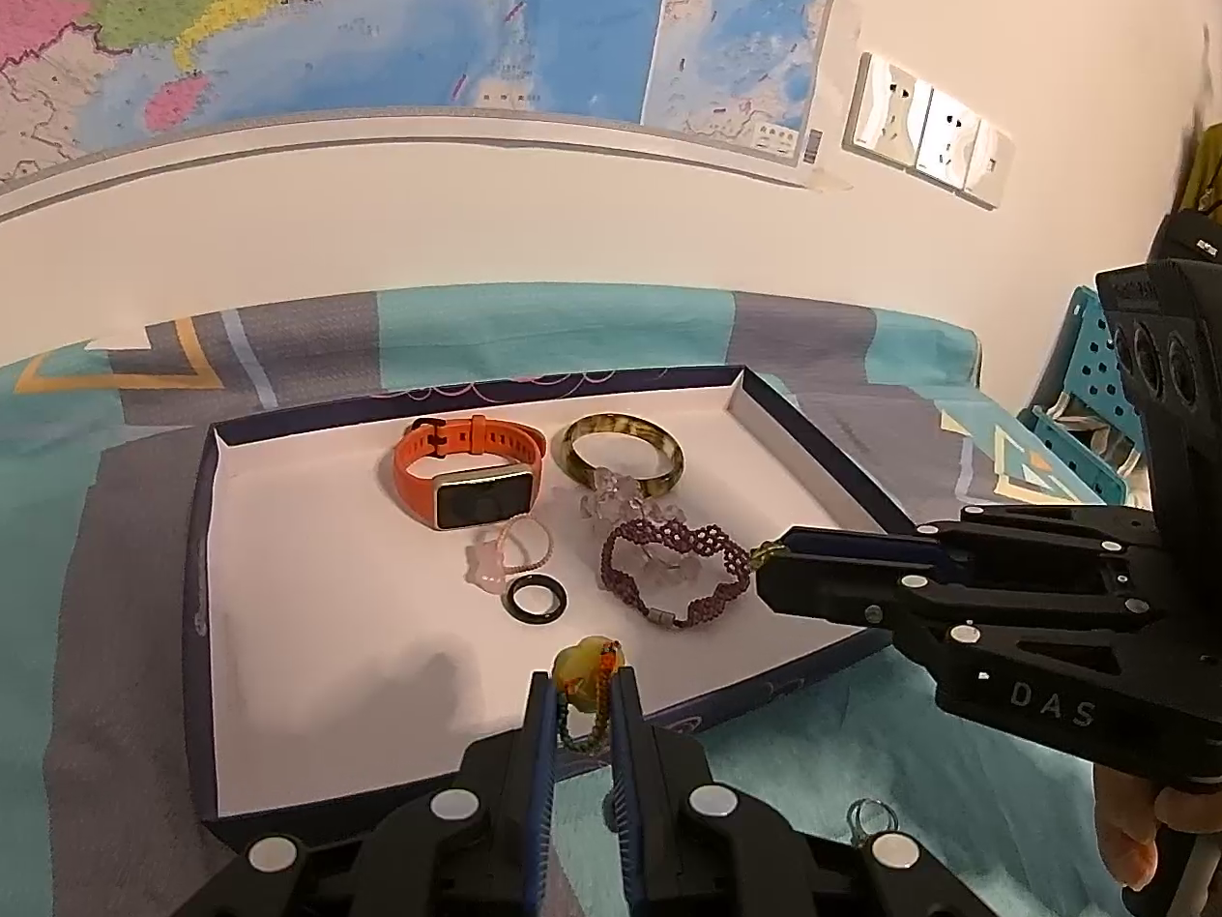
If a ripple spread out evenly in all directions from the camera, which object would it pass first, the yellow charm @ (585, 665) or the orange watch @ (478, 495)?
the yellow charm
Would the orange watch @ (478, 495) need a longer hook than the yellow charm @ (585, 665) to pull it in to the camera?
yes
